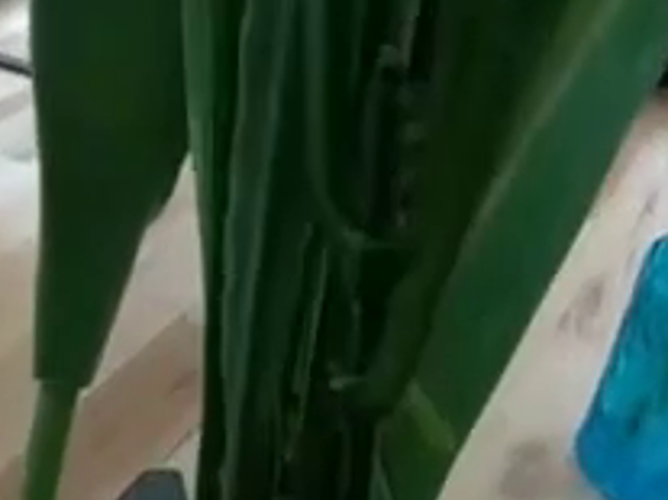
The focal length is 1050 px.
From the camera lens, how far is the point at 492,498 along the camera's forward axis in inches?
14.75

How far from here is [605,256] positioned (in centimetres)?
53.0

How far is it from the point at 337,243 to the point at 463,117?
0.040 ft

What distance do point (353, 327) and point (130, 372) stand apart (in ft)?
1.107

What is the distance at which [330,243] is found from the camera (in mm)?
76

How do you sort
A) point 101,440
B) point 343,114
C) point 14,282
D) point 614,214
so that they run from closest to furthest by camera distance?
point 343,114 < point 101,440 < point 14,282 < point 614,214

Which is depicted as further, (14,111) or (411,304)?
(14,111)

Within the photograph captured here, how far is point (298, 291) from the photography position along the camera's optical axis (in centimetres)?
7.7

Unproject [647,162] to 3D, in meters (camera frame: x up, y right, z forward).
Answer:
(0.046, 0.169, 0.626)

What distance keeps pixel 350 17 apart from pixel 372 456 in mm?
33

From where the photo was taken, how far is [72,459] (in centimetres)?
35.7

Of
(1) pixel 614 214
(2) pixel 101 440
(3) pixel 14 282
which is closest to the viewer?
(2) pixel 101 440

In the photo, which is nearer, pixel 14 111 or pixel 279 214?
pixel 279 214

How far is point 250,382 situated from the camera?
7.8 centimetres

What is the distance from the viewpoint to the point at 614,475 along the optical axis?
0.380m

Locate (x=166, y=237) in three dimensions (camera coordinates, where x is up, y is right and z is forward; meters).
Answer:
(0.006, -0.080, 0.490)

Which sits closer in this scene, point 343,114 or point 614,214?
point 343,114

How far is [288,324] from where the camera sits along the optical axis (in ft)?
0.254

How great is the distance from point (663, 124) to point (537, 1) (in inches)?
24.49

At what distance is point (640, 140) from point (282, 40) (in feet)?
1.991

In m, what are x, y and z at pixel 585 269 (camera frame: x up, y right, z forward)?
(-0.011, 0.114, 0.516)

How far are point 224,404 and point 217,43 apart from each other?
0.088 feet

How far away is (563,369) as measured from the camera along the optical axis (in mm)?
448
